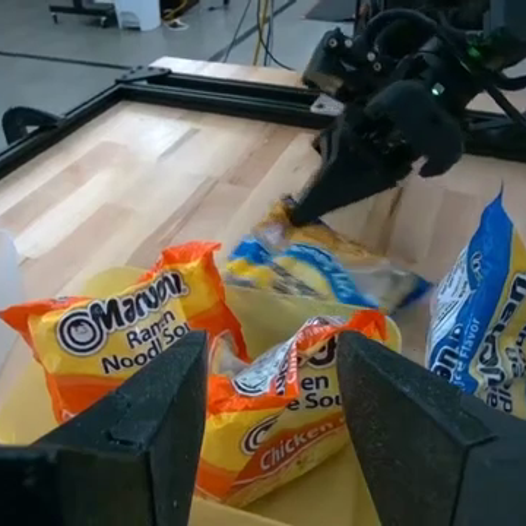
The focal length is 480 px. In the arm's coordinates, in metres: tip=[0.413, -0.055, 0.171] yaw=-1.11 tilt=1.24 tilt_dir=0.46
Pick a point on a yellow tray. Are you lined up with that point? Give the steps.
Yellow tray: pixel (325, 498)
Spot straight below the gripper: below the image
Offset right in the image ≈ 0.040 m
Offset up in the image ≈ 0.044 m
Image right, in the arm's axes = (cos(yaw), sin(yaw)) = (cos(-1.11), sin(-1.11)) = (0.445, -0.896)
Image up, in the arm's axes = (-sin(yaw), cos(yaw)) = (0.896, 0.445)
Move = offset right * image right + offset up * image up = 0.040 * (0.445, -0.896) + 0.044 * (0.896, 0.445) = (0.057, -0.016) m
New position = tip + move = (0.413, -0.055) + (0.057, -0.016) = (0.470, -0.071) m
Distance to move = sqrt(0.057^2 + (-0.016)^2) = 0.059 m
Lined up (within 0.02 m)? 0.059 >= 0.02, so no
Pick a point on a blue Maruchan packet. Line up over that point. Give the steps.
Blue Maruchan packet: pixel (494, 329)
Spot straight below the gripper: below the image
Offset right in the image ≈ 0.092 m
Offset up in the image ≈ 0.053 m
Image right, in the arm's axes = (cos(yaw), sin(yaw)) = (cos(-1.11), sin(-1.11)) = (0.445, -0.896)
Image up, in the arm's axes = (-sin(yaw), cos(yaw)) = (0.896, 0.445)
Move = offset right * image right + offset up * image up = 0.092 * (0.445, -0.896) + 0.053 * (0.896, 0.445) = (0.088, -0.059) m
New position = tip + move = (0.413, -0.055) + (0.088, -0.059) = (0.501, -0.114) m
Distance to move = sqrt(0.088^2 + (-0.059)^2) = 0.106 m
Lined up to begin with (within 0.02 m)? 0.106 >= 0.02, so no
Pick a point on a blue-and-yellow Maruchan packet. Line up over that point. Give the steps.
Blue-and-yellow Maruchan packet: pixel (290, 260)
Spot straight below the gripper: below the image
Offset right in the image ≈ 0.030 m
Offset up in the image ≈ 0.179 m
Image right, in the arm's axes = (cos(yaw), sin(yaw)) = (cos(-1.11), sin(-1.11)) = (0.445, -0.896)
Image up, in the arm's axes = (-sin(yaw), cos(yaw)) = (0.896, 0.445)
Move = offset right * image right + offset up * image up = 0.030 * (0.445, -0.896) + 0.179 * (0.896, 0.445) = (0.174, 0.053) m
New position = tip + move = (0.413, -0.055) + (0.174, 0.053) = (0.587, -0.002) m
Distance to move = sqrt(0.174^2 + 0.053^2) = 0.182 m
Lined up to begin with (within 0.02 m)? 0.182 >= 0.02, so no
